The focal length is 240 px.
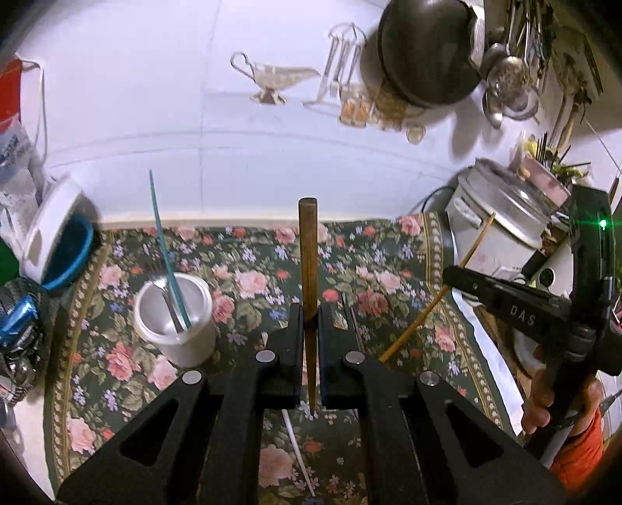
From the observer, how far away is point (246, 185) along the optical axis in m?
0.400

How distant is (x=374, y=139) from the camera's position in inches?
15.44

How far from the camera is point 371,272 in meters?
0.463

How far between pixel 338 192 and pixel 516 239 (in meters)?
0.369

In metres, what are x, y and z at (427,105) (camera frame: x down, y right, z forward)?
(-0.253, 0.201, 0.324)

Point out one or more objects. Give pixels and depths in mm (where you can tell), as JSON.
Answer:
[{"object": "metal spoon", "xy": [168, 301], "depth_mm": 240}, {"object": "dark wooden chopstick", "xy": [308, 249], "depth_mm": 96}, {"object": "glass gravy boat", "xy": [276, 78]}, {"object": "rice cooker", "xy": [502, 225], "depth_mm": 338}, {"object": "floral cloth", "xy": [249, 280], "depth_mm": 382}, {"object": "teal chopstick", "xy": [170, 270], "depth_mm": 238}]

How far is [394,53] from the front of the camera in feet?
0.781

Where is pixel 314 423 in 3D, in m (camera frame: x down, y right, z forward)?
(0.214, 0.003, 0.240)

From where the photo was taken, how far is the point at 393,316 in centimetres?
38.6

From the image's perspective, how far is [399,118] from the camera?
1.208ft

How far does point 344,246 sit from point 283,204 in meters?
0.152

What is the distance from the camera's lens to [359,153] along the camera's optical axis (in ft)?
1.334

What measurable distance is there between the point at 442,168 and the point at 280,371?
55.6 centimetres

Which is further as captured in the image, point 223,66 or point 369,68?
point 369,68

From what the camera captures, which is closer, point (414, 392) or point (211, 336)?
point (414, 392)

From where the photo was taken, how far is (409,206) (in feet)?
1.753

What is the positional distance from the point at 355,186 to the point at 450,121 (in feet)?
0.854

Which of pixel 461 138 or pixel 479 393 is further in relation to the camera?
pixel 461 138
